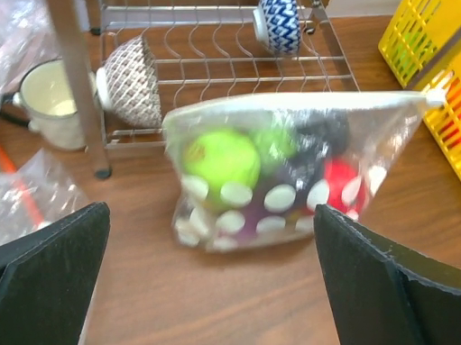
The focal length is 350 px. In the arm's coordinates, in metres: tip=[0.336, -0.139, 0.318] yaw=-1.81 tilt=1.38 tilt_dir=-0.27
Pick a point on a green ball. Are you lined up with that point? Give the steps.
Green ball: at (224, 159)
Where the gripper would land if lowered straight down: (179, 305)
Offset right in the picture ≈ 0.024 m
Offset up in the picture ≈ 0.095 m
Picture right, in the arm's axes = (cos(yaw), sin(yaw)) = (cos(-1.81), sin(-1.81)) = (-0.237, -0.972)
Picture up, in the arm's axes = (-sin(yaw), cos(yaw)) = (0.972, -0.237)
Move = offset right · picture right + offset up · picture up = 0.024 · (-0.237, -0.972) + 0.095 · (0.972, -0.237) = (0.087, -0.046) m
New position = tip + move = (0.336, -0.139) + (0.087, -0.046) = (0.423, -0.185) m
Length of the move = √(0.087² + (-0.046)²) = 0.098 m
Lined up (within 0.02 m)? 0.098 ≥ 0.02, so no
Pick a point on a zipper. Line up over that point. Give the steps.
Zipper: at (298, 100)
Where the gripper would land if lowered straight down: (179, 305)
Offset right in the picture ≈ 0.083 m
Offset up in the picture ≈ 0.138 m
Picture right, in the arm's axes = (cos(yaw), sin(yaw)) = (cos(-1.81), sin(-1.81)) = (-0.237, -0.972)
Picture up, in the arm's axes = (-sin(yaw), cos(yaw)) = (0.972, -0.237)
Move = offset right · picture right + offset up · picture up = 0.083 · (-0.237, -0.972) + 0.138 · (0.972, -0.237) = (0.114, -0.113) m
New position = tip + move = (0.336, -0.139) + (0.114, -0.113) = (0.450, -0.252) m
Length of the move = √(0.114² + (-0.113)²) = 0.161 m
Already lined up (within 0.02 m)? 0.161 ≥ 0.02, so no
